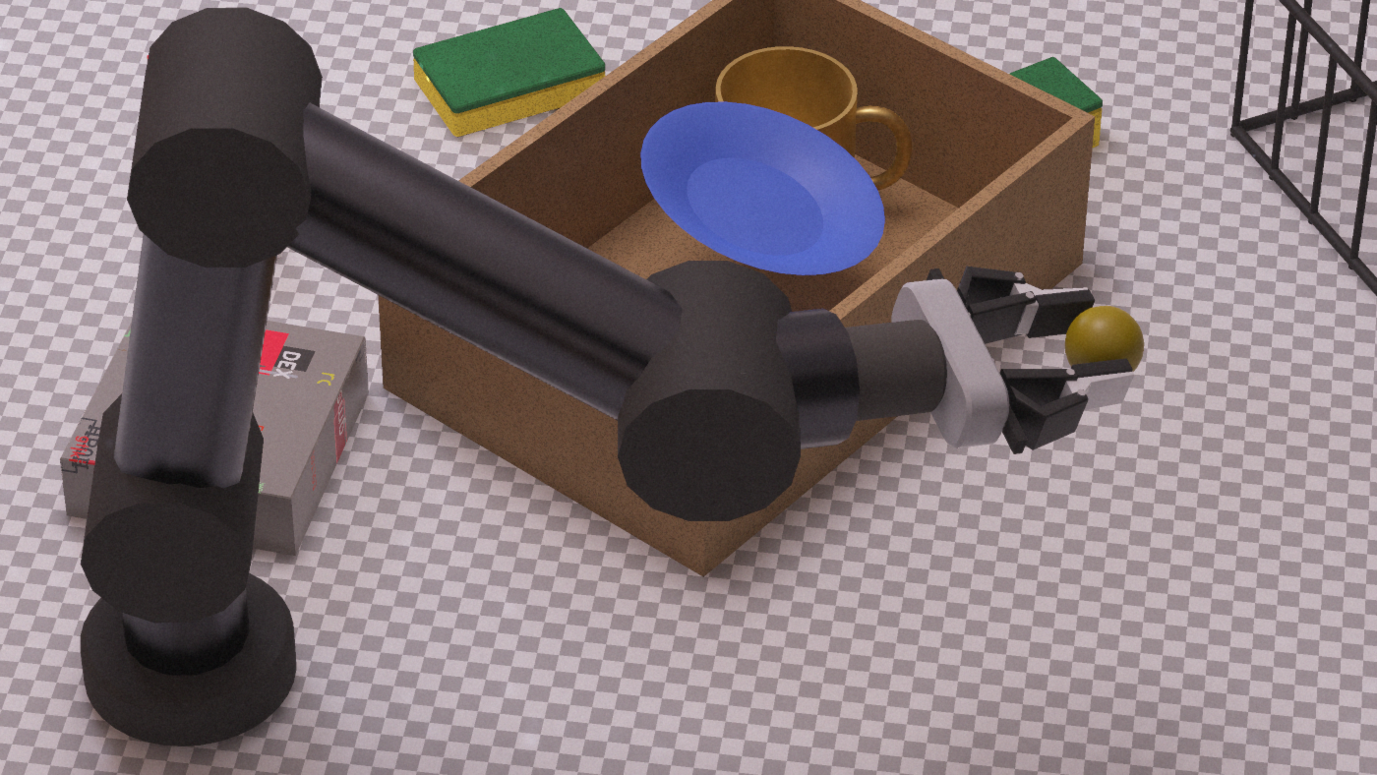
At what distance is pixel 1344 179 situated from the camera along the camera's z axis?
286.5 cm

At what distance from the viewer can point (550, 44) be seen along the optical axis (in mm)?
2926

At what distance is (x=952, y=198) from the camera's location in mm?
2835

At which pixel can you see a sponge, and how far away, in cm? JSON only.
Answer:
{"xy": [507, 71], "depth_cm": 290.4}

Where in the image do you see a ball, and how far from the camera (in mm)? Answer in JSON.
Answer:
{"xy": [1104, 337], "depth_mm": 2332}

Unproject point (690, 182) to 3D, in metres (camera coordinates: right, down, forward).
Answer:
(0.002, -0.127, 2.687)

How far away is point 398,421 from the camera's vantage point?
2.683m

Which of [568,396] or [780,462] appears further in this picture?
[568,396]

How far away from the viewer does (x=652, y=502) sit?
2247mm

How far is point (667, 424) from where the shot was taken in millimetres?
2211

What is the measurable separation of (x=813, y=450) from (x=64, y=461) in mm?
448

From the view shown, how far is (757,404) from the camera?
2.202 m

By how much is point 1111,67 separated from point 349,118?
518 mm

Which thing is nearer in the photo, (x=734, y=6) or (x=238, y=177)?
(x=238, y=177)

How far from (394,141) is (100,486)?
0.556 meters

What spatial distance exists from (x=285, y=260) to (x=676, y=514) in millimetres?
618

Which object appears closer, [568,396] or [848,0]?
[568,396]

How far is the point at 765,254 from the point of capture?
265.8 centimetres

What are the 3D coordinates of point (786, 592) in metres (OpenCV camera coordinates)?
(0.058, 0.121, 2.572)
